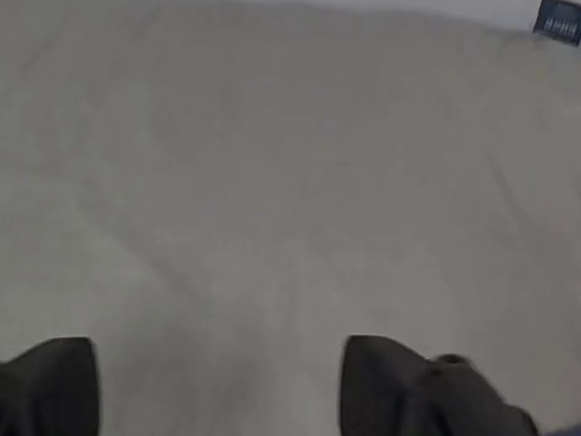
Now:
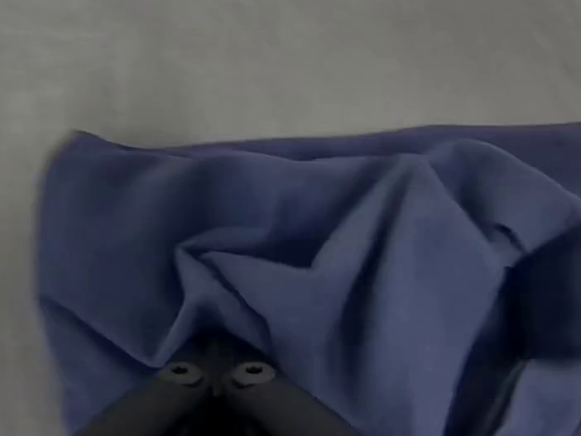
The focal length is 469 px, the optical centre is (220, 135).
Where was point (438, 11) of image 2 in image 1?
[505, 354]
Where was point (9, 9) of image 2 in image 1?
[231, 360]
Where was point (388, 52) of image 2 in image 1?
hidden
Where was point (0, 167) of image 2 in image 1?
out of view
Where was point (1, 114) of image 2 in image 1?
out of view
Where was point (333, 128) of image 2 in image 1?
out of view
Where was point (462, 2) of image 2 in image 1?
[522, 343]
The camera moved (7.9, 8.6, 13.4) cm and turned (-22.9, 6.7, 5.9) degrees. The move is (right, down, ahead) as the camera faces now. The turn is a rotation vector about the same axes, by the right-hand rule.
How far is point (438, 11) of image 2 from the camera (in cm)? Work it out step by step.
In image 1: (505, 354)
Lens distortion: too large to triangulate
Depth by eye ≈ 23.6 cm
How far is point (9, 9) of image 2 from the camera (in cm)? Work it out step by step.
In image 1: (231, 360)
Lens distortion: too large to triangulate
Depth by eye ≈ 20.2 cm
